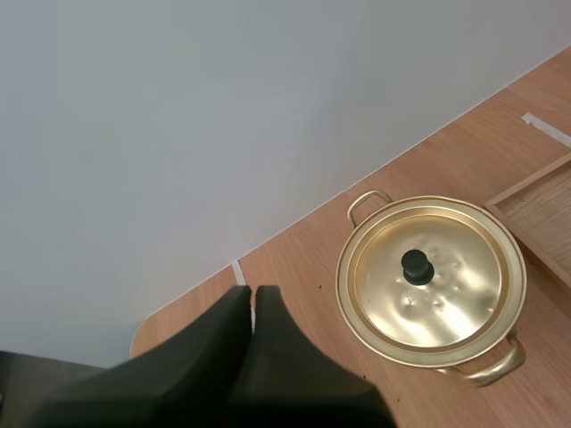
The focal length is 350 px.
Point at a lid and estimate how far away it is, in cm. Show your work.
Pixel: (450, 300)
Opposite edges: (338, 266), (523, 304)
Size in pixels = √((523 - 338)² + (304 - 266)²) = 189 px
Real size ≈ 16.6 cm
Distance = focal length · real size / size in pixels = 350 · 16.6 / 189 = 30.7 cm
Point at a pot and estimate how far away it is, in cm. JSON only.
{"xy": [500, 332], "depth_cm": 26.9}
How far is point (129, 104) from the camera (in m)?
0.33
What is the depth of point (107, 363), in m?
0.62
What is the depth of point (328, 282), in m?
0.45
